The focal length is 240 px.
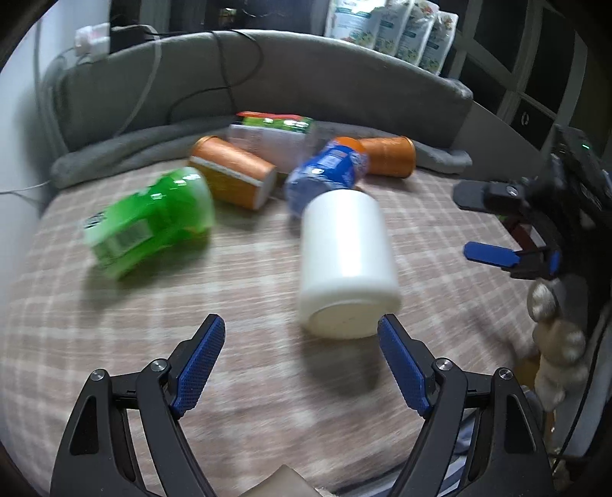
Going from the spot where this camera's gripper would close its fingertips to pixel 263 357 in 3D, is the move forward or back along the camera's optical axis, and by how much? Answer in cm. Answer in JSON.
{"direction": "forward", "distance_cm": 2.8}

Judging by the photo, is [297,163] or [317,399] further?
[297,163]

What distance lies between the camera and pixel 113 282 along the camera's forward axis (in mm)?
167

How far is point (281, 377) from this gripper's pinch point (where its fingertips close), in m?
0.06

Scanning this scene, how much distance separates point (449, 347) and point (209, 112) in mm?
439

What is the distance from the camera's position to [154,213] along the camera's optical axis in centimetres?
16.3

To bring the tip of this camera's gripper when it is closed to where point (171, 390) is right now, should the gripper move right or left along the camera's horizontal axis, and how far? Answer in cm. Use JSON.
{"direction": "left", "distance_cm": 4.2}

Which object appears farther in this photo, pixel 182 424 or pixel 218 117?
pixel 218 117

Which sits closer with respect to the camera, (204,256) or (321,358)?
(321,358)

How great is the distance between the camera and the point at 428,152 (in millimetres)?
379

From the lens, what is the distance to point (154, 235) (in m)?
0.17

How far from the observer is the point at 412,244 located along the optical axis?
262 millimetres

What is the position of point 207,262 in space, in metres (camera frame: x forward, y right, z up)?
(0.204, -0.086, -0.007)

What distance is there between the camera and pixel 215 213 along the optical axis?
0.24m

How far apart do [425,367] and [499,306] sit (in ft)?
0.84

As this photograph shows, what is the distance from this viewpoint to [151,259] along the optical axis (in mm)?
193

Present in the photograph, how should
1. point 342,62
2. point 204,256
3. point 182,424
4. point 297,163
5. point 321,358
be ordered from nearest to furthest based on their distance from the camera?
1. point 182,424
2. point 321,358
3. point 204,256
4. point 297,163
5. point 342,62

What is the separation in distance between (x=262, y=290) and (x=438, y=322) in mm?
171

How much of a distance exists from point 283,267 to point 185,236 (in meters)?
0.10

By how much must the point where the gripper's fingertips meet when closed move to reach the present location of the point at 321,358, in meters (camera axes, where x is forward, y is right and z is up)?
(0.033, 0.015, -0.043)

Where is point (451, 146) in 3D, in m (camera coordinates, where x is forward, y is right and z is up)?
(0.446, 0.365, 0.261)

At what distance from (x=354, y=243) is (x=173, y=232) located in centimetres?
14.8

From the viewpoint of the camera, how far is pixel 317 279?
139 millimetres

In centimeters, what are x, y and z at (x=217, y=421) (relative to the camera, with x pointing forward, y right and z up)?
(12.1, -5.6, -11.2)

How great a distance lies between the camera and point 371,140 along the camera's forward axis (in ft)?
1.03

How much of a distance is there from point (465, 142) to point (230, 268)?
60.8 cm

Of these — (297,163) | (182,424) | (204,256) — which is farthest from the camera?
(297,163)
